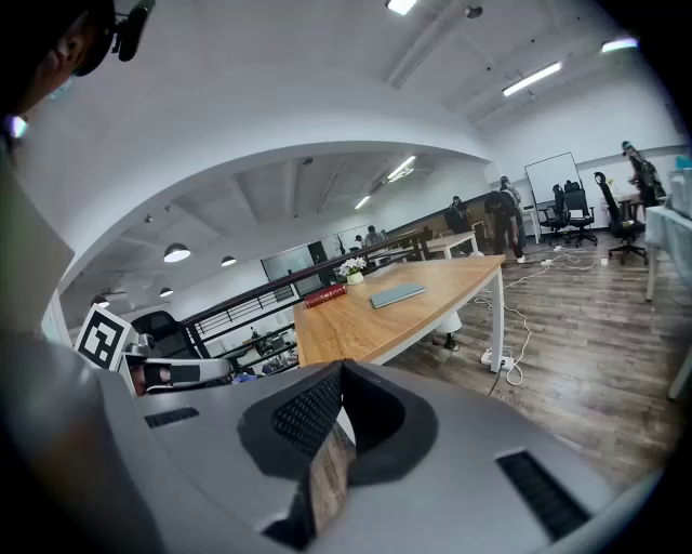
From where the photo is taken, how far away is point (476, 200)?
341.1cm

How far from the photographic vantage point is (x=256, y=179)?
10.567 ft

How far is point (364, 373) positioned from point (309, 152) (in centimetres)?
192.6

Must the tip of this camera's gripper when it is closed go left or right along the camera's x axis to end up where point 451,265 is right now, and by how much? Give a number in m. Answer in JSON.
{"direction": "right", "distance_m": 0.575}

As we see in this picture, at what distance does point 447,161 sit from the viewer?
12.085 feet

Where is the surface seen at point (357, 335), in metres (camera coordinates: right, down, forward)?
(0.035, 0.167, 0.470)

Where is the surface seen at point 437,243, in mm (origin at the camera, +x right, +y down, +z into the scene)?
(1238, -482, 2008)

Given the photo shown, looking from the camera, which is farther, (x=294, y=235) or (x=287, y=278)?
(x=294, y=235)

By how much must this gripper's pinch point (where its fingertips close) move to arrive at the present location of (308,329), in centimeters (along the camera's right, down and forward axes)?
(-14.5, 15.3, 54.4)

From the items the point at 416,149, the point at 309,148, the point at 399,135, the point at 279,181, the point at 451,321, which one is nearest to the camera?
the point at 451,321

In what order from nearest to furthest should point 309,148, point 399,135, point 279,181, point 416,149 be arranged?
1. point 309,148
2. point 399,135
3. point 416,149
4. point 279,181

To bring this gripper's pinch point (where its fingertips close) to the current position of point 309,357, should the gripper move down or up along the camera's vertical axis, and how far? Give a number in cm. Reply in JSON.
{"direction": "down", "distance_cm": 17.0}

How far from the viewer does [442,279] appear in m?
0.643

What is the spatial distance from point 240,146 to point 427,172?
17.608ft

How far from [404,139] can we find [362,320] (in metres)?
2.429

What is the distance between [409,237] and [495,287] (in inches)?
48.16

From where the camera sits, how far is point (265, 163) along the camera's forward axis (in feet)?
4.266

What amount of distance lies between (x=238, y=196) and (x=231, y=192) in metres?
0.269

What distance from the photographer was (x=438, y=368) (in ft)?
3.333

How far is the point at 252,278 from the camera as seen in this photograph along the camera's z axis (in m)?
5.217

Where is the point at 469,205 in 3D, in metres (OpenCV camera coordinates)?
(3.391, -2.040, 3.598)

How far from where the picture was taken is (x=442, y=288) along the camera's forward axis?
1.846 ft

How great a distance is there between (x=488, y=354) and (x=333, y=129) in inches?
95.10

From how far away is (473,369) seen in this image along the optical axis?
2.802ft

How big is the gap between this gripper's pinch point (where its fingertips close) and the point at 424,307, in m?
0.452

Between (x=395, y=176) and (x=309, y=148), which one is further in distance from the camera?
(x=395, y=176)

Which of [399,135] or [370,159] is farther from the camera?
[370,159]
